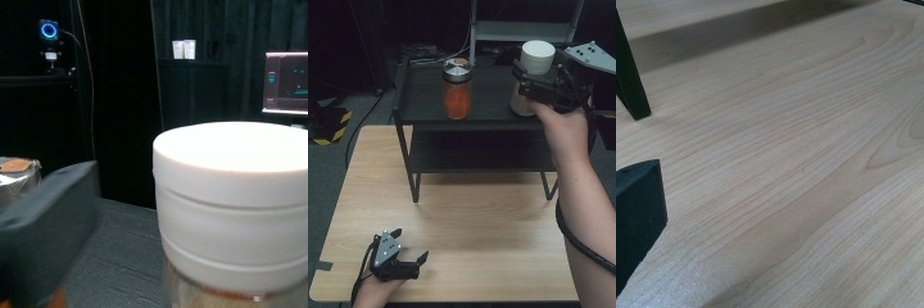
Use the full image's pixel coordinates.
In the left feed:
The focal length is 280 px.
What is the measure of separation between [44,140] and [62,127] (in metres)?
0.102

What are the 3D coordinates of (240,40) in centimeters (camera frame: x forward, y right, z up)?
(173.4, 55.8, 73.5)

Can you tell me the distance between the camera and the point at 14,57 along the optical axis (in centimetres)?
113.9

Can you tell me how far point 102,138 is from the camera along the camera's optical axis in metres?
1.385

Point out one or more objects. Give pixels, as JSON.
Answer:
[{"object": "white-lidded jar", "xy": [246, 193]}]

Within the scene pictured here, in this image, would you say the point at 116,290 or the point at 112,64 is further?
the point at 112,64

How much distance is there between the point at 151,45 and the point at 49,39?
15.78 inches

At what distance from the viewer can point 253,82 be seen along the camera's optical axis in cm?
173.0

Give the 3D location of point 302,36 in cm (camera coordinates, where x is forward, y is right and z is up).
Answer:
(149.9, 85.6, 68.4)

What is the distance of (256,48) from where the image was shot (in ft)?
5.534

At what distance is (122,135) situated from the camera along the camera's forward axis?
1323 mm

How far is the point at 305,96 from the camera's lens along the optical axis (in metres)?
1.419

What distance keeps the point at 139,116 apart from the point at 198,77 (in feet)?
1.266

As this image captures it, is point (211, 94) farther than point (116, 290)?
Yes

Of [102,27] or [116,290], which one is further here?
[102,27]

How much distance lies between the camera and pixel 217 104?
1687 mm

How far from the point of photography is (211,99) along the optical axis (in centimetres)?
157.8

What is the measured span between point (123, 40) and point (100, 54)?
0.134 m
